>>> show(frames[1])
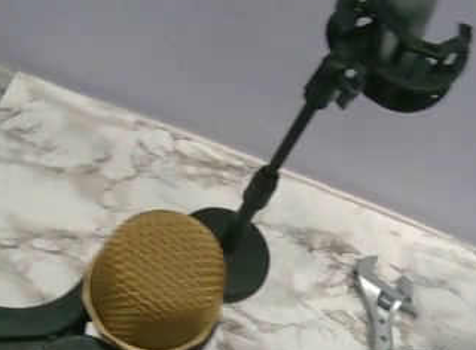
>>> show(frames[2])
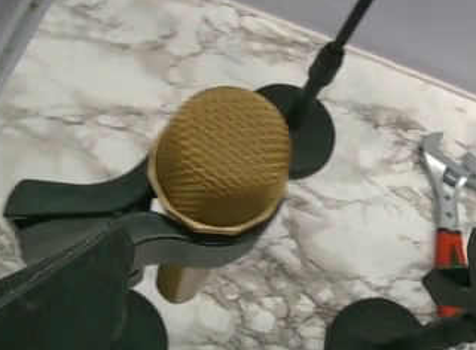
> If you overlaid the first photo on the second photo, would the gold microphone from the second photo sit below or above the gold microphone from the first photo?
above
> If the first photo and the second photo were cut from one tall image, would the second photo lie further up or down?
down
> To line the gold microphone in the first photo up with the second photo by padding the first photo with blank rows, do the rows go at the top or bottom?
bottom
